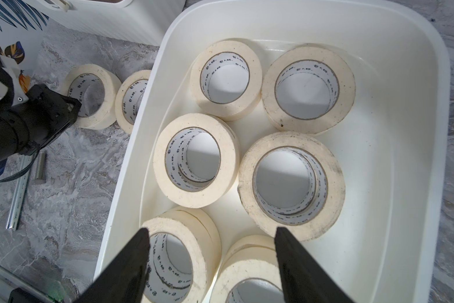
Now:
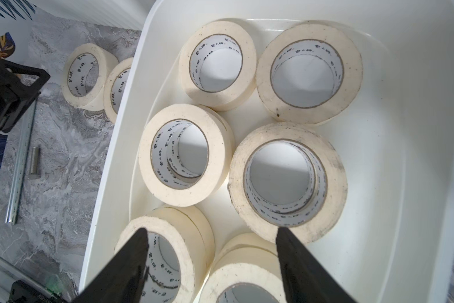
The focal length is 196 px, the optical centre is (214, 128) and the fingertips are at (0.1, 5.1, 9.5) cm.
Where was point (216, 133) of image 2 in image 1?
[227, 141]
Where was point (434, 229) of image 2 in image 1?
[418, 225]
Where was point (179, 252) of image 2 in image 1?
[191, 250]
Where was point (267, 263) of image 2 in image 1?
[274, 260]
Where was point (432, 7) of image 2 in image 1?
[410, 38]
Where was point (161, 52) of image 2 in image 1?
[174, 66]
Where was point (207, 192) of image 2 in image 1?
[219, 194]
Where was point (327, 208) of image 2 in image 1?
[328, 208]
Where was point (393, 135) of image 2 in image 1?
[382, 143]
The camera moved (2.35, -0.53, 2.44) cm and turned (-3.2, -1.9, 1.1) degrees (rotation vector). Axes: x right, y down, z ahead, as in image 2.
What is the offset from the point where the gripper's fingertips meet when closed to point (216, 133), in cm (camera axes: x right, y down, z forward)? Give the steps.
Match in image 1: (227, 141)
Lens distortion: small
Corrected for the turn = (227, 141) rotated by (3.2, 1.9, -1.1) degrees = (234, 130)
Disparity in x = 234 - 216 = 18 px
Pixels from centre = 234 - 214 = 20 px
Depth = (focal length · move right - pixels from centre · move ahead) / disparity = (196 · 2.35 - 20 · 2.44) / 18 = (460.6 - 48.8) / 18 = 411.8 / 18 = 22.9 cm
Right of the camera = (x - centre x) · depth / focal length = (216 - 214) · 22.9 / 196 = 0.2 cm
Down from the camera = (y - centre y) · depth / focal length = (133 - 128) · 22.9 / 196 = 0.6 cm
From the fingertips = (right, down, depth) - fingertips = (0.2, 0.6, 22.9) - (0.1, 5.1, 9.5) = (0.1, -4.5, 13.4) cm
Between the fingers? no
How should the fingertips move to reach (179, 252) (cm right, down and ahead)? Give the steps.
Match in image 1: (191, 250)
Lens distortion: small
Corrected for the turn = (191, 250) rotated by (3.2, 1.9, -1.1) degrees = (200, 235)
Disparity in x = 200 - 179 = 21 px
Pixels from centre = 200 - 214 = -14 px
Depth = (focal length · move right - pixels from centre · move ahead) / disparity = (196 · 2.35 - (-14) · 2.44) / 21 = (460.6 - (-34.16)) / 21 = 494.76 / 21 = 23.6 cm
Right of the camera ≈ -4.2 cm
Down from the camera ≈ 13.9 cm
From the fingertips = (right, down, depth) - fingertips = (-4.2, 13.9, 23.6) - (0.1, 5.1, 9.5) = (-4.3, 8.8, 14.1) cm
Between the fingers? no
